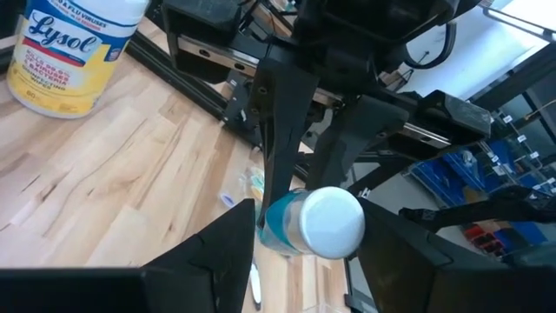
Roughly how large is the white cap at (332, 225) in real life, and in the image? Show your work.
Actual span ≈ 2.2 cm
Endpoints: (332, 187), (332, 258)
Apparent span = 258 − 187 = 71 px
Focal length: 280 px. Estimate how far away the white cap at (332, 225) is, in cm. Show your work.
Distance = focal length × actual span / apparent span = 280 × 2.2 / 71 = 8.7 cm
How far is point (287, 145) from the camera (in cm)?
14.0
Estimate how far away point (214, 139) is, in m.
0.625
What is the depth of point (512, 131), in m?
4.577
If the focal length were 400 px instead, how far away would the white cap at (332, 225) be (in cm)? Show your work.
Distance = focal length × actual span / apparent span = 400 × 2.2 / 71 = 12.4 cm
